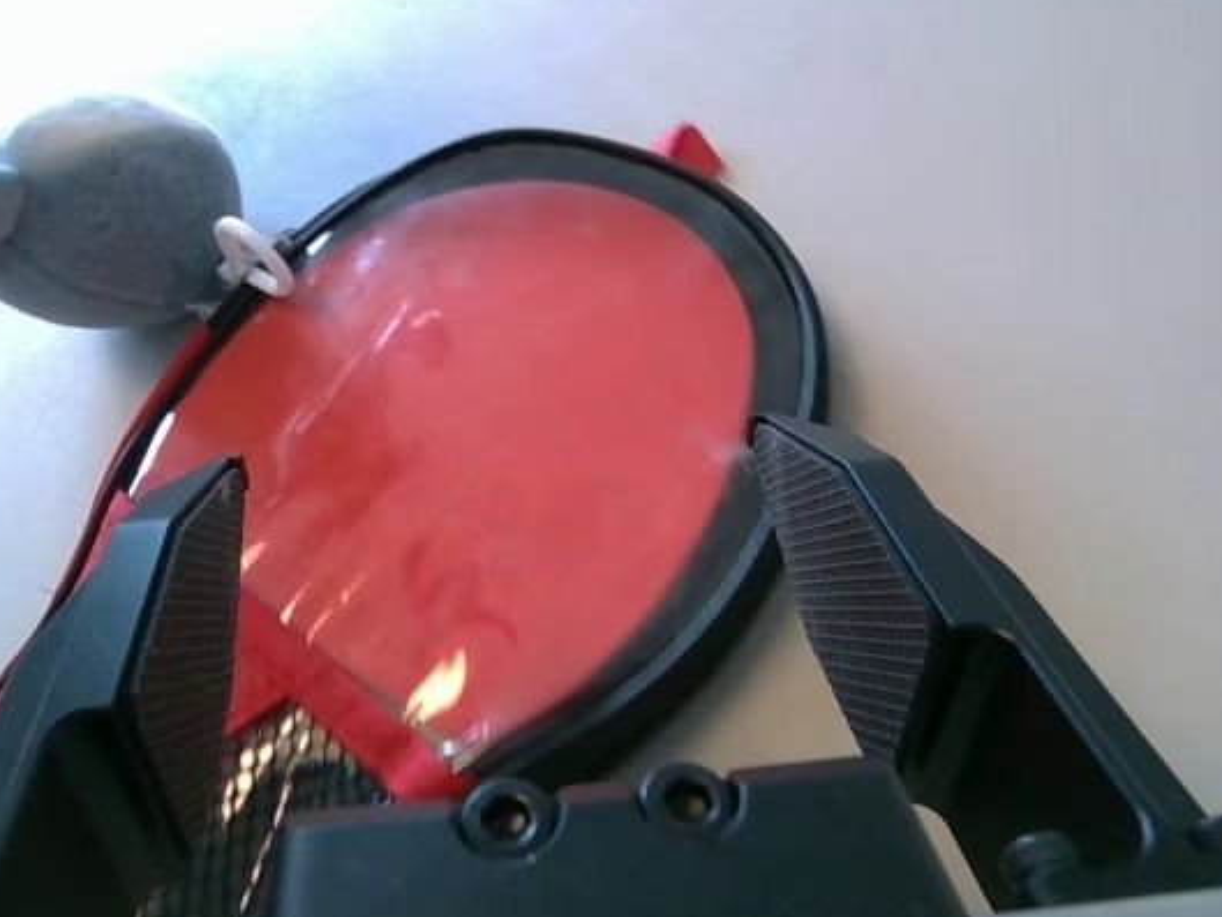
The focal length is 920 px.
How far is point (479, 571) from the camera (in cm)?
20.3
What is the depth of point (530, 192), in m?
0.257
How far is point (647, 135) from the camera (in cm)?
27.1
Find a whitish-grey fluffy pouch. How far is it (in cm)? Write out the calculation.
Pixel: (84, 225)
Opposite edges: (64, 321), (107, 97)
Apparent span = √((107 − 64)² + (321 − 97)²) = 228 px
True span ≈ 6.4 cm
Depth = focal length × true span / apparent span = 920 × 6.4 / 228 = 25.8 cm
